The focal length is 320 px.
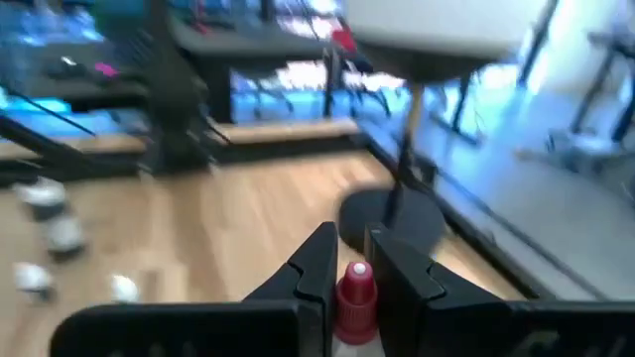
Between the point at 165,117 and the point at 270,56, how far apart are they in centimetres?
45.0

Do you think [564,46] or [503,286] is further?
[564,46]

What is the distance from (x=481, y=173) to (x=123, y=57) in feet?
7.64

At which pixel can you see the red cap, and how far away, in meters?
(356, 288), 0.082 meters

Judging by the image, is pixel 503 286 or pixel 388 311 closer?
pixel 388 311

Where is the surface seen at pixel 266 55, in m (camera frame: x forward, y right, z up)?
(0.858, -0.149, 0.333)

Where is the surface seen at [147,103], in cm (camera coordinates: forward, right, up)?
(47.7, -26.0, 11.4)

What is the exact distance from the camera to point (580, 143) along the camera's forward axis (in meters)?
2.76

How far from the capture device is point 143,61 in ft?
1.50

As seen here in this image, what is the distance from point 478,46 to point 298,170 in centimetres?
37.5

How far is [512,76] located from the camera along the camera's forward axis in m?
4.15

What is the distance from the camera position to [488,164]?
8.289ft

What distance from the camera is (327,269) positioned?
72 millimetres

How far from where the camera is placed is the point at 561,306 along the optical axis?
3.6 cm

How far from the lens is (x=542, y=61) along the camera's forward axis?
152.22 inches

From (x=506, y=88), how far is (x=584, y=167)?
77.74 inches

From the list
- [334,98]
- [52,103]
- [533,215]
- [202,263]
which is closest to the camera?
[202,263]

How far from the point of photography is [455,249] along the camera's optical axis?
17.11 inches
